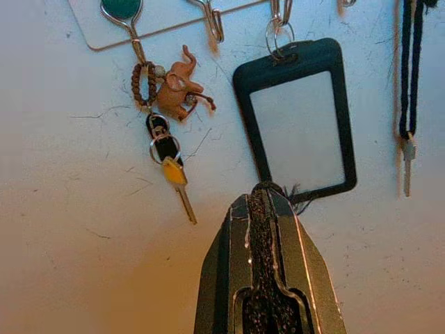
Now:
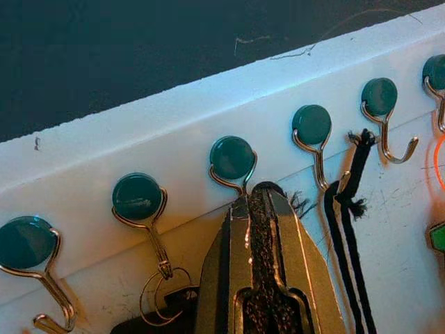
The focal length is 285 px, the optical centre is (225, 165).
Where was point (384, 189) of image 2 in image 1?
out of view
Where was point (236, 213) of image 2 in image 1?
on the gripper
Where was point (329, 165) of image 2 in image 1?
out of view
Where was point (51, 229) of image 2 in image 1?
out of view
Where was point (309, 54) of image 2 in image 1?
out of view
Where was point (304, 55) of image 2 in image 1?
out of view
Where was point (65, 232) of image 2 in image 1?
out of view
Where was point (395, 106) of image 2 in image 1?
out of view
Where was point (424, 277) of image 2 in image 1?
out of view
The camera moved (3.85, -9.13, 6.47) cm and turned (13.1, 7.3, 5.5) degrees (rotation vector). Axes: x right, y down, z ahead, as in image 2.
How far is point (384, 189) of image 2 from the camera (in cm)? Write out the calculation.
Match in image 1: out of view, so can't triangulate
Depth ≈ 14.9 cm
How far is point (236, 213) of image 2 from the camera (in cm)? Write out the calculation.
Match in image 1: it moves with the camera, so can't triangulate
Depth ≈ 9.1 cm
